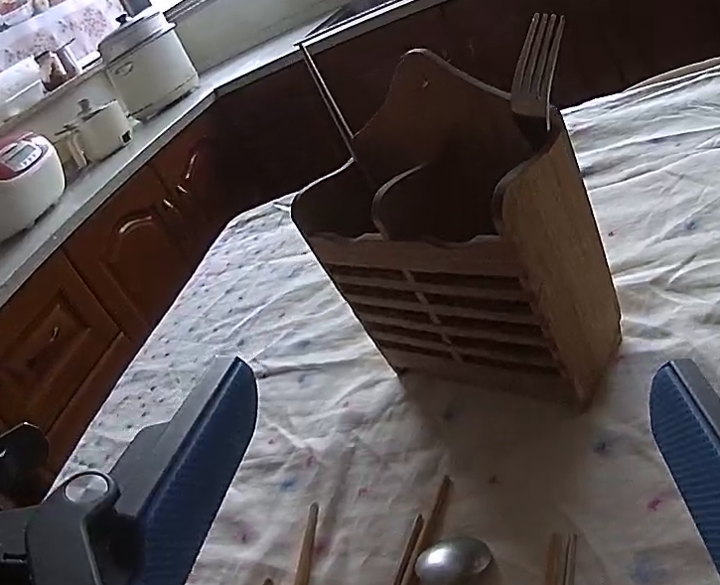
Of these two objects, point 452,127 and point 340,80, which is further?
point 340,80

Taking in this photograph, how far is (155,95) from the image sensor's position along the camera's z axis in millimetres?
1771

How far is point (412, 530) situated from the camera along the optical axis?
0.984 ft

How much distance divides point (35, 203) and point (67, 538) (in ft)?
4.778

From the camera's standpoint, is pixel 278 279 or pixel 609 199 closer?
pixel 609 199

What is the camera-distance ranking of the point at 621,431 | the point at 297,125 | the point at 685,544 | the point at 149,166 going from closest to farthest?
the point at 685,544 → the point at 621,431 → the point at 149,166 → the point at 297,125

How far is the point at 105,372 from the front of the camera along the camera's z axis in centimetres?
123.8

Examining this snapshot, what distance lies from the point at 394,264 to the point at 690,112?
1.112ft

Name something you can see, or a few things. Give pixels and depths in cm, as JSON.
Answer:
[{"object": "wooden utensil holder", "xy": [467, 264], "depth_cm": 27.8}, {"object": "fork", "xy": [536, 66], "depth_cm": 26.2}, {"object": "metal spoon", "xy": [452, 567], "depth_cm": 26.5}]

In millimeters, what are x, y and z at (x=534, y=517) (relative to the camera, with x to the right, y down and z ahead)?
(80, 111, 272)

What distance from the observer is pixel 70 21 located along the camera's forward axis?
202.2cm

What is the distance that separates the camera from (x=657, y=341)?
311mm

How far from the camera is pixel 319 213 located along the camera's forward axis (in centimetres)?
35.2

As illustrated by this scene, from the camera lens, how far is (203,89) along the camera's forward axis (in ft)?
5.897

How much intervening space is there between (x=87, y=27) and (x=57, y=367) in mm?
1604

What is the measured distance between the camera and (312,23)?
72.44 inches

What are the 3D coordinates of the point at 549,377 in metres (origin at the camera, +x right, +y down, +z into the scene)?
(0.096, 0.046, 0.304)

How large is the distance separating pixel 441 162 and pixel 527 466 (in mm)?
164
